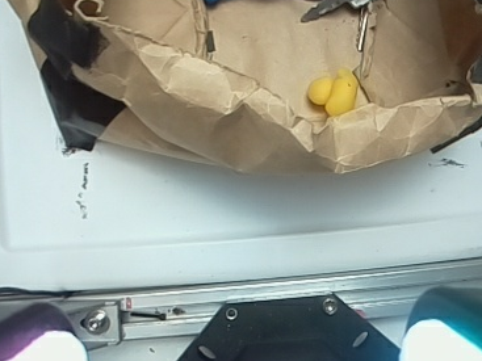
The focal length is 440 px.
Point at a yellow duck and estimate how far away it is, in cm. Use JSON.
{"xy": [331, 93], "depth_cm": 26.1}
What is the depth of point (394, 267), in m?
0.276
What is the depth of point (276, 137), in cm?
16.4
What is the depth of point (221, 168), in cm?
27.9
